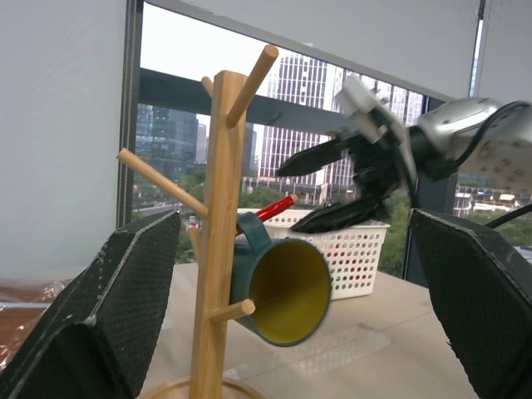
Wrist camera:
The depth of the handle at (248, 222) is 23.9 cm.
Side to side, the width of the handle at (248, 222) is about 1.5 cm.
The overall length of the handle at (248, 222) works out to 2.8 cm.
